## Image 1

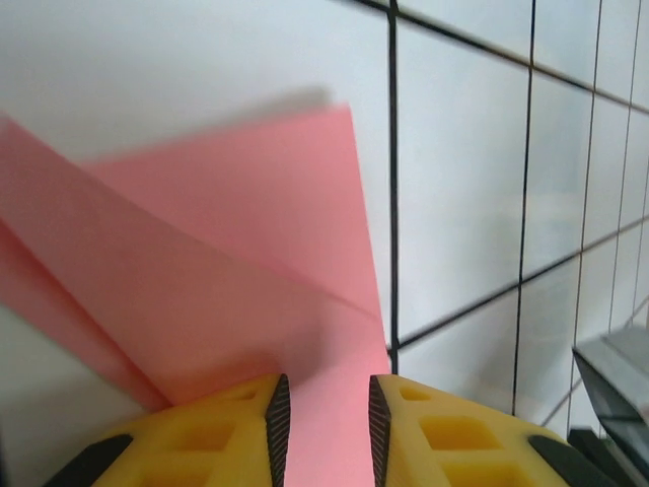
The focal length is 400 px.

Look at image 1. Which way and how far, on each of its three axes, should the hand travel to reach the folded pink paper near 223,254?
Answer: 0.9 inches left / 1.3 inches up / 0.2 inches forward
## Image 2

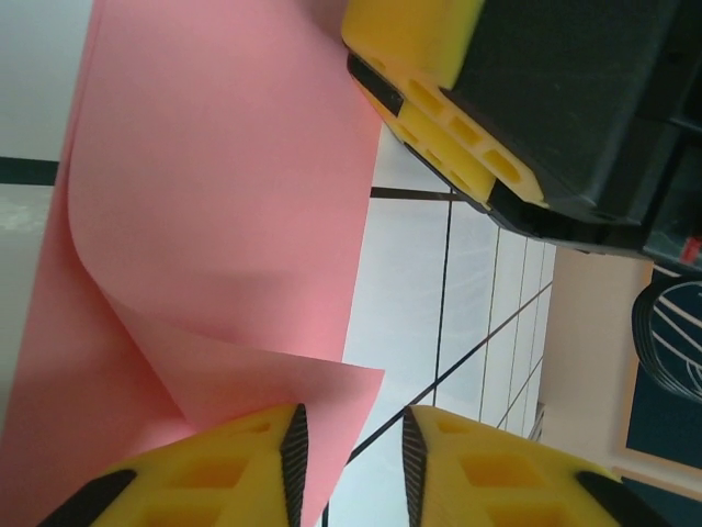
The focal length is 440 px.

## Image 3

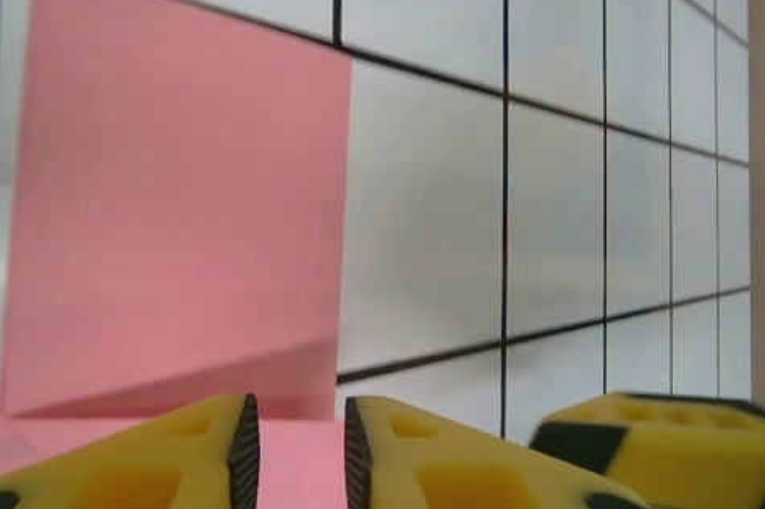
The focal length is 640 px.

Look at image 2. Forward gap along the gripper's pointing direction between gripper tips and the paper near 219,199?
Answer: 1.1 inches
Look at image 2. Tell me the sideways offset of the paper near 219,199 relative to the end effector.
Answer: 1.2 inches left
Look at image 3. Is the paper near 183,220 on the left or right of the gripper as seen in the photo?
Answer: Left
